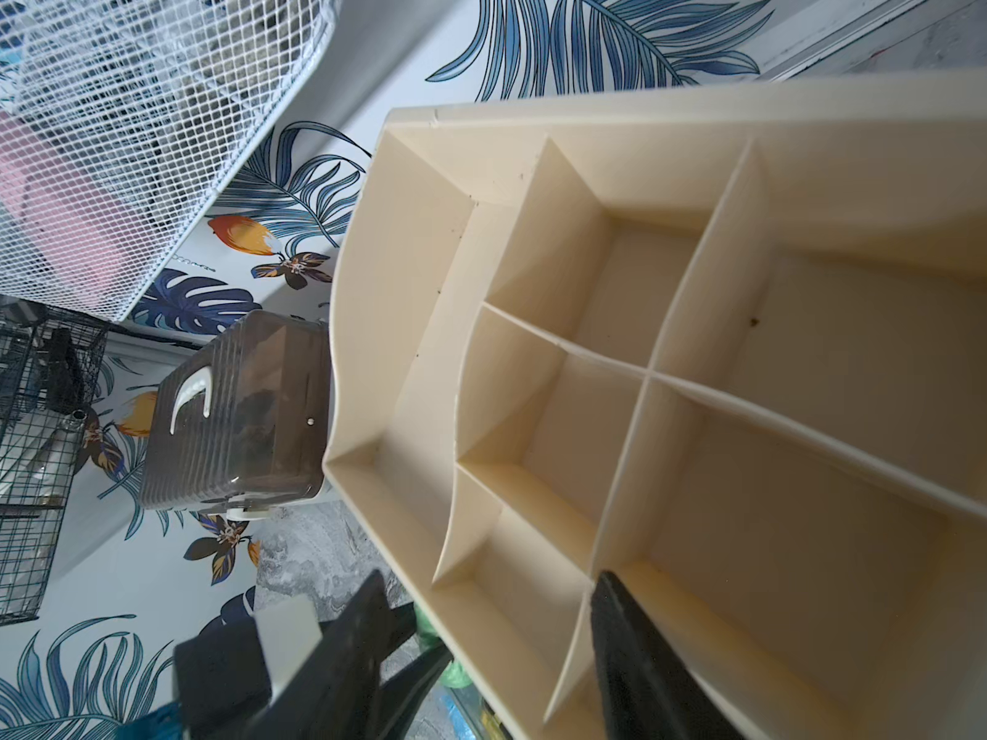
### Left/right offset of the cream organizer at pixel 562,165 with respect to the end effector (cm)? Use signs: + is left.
-1.9

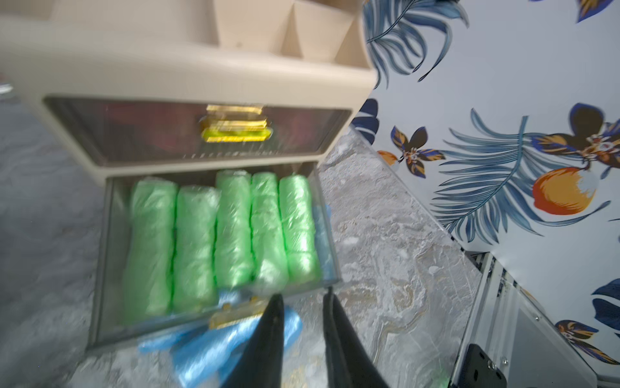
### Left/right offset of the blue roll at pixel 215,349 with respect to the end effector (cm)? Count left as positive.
+9.5

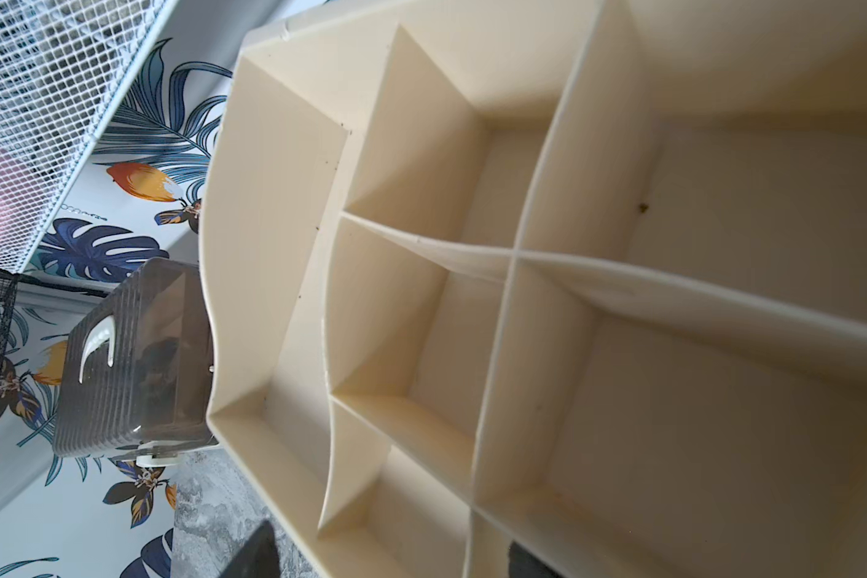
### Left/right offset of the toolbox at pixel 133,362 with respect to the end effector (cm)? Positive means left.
+26.7

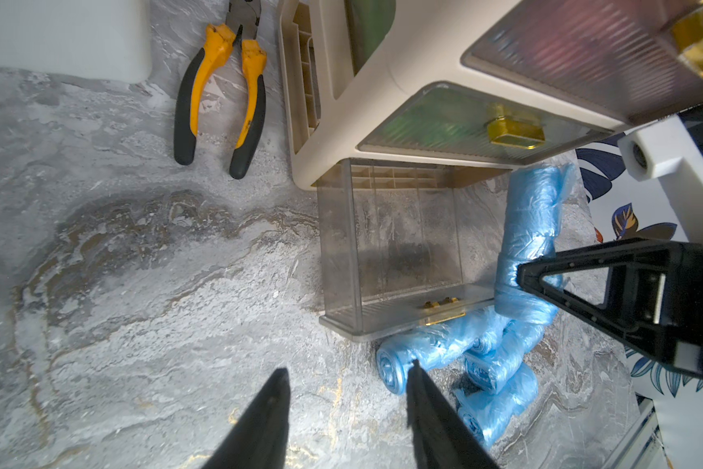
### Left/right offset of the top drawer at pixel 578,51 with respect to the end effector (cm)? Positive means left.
-8.5

